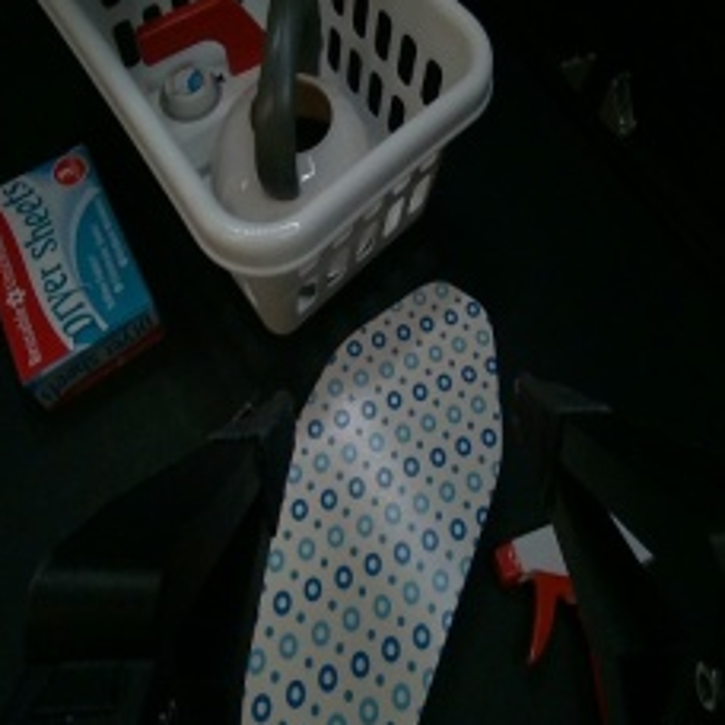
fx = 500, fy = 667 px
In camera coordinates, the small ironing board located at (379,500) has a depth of 25.9 cm.
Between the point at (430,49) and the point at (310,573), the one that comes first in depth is the point at (310,573).
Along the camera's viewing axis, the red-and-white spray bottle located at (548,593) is 25.1 cm out.
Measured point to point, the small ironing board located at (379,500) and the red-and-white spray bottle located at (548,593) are 9.2 cm apart.
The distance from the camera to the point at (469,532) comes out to 25.4 cm.
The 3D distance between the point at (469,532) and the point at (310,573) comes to 8.1 cm.
